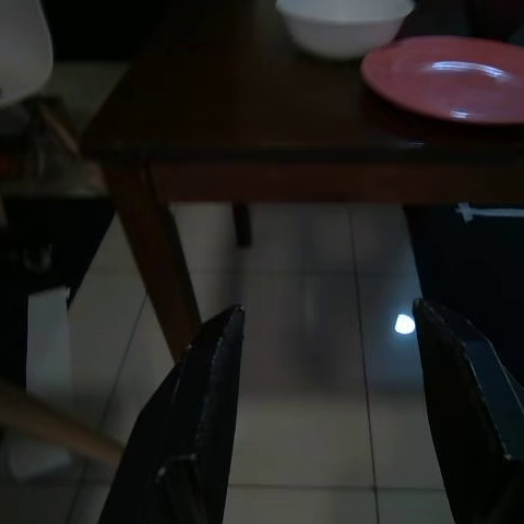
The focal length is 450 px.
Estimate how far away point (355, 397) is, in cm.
89.4
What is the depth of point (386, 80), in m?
0.433
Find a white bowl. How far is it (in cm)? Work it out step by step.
Pixel: (320, 32)
Edge pixels: (288, 30), (397, 30)
Span in the image = 397 − 288 = 109 px
Real span ≈ 11.5 cm
Depth = focal length × real span / span in the image = 450 × 11.5 / 109 = 47.5 cm
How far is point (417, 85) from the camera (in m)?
0.436
